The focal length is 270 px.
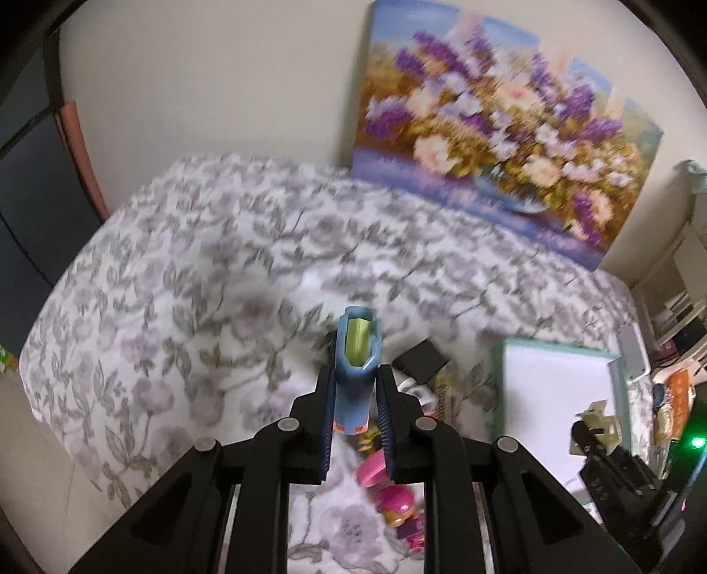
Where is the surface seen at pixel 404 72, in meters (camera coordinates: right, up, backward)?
(0.087, 0.381, -0.320)

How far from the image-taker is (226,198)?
1.459 ft

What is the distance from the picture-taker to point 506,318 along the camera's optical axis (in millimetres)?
343

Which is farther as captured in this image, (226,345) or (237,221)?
(237,221)

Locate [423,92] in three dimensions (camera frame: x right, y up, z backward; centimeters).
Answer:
(11.8, 35.1, -33.8)

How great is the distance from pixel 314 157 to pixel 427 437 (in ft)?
1.93

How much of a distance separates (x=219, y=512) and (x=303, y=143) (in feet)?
2.01

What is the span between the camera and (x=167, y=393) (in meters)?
0.25

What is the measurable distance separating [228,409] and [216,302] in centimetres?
14.1

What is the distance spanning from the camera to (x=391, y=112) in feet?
1.26

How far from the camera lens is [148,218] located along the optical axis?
40.8 centimetres

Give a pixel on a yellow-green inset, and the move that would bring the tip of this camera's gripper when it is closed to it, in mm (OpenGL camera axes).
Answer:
(357, 353), offset (2, 14, 18)

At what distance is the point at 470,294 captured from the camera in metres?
0.36

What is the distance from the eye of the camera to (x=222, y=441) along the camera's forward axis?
233 millimetres

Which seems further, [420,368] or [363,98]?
[363,98]

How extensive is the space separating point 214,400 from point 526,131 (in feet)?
1.97

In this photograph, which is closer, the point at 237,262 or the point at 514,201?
the point at 237,262

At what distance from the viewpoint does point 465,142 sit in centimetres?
38.1
